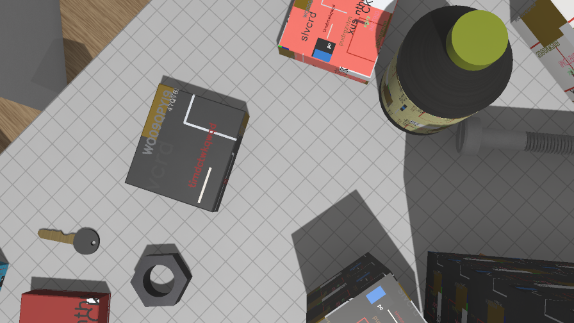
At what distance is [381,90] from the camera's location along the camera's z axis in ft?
1.489

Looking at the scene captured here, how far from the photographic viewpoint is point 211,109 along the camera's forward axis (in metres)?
0.445

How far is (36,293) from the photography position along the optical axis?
1.473 ft

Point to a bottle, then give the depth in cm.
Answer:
(446, 70), 33.4 cm

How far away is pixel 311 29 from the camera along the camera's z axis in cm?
45.0

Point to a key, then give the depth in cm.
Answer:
(76, 240), 46.8 cm

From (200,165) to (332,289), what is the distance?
0.445 feet

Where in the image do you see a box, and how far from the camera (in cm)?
(188, 148), 44.4 cm

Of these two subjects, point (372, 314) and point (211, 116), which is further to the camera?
point (211, 116)

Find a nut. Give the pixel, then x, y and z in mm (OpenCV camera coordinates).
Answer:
(146,286), at (-110, 97, 454)

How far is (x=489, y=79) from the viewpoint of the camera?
0.339 meters

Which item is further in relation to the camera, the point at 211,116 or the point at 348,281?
the point at 211,116

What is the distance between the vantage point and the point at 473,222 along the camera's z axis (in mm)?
462

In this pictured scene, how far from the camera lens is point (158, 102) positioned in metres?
0.447

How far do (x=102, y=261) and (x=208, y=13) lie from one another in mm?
220

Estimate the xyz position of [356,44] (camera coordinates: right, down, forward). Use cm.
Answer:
(5.4, -9.0, 44.8)

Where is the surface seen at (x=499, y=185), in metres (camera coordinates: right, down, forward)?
(0.169, 0.019, 0.463)

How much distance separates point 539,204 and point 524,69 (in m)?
0.109

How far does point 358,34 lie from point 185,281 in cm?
23.2

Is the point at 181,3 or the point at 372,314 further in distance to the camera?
the point at 181,3

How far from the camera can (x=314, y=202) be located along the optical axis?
1.534ft
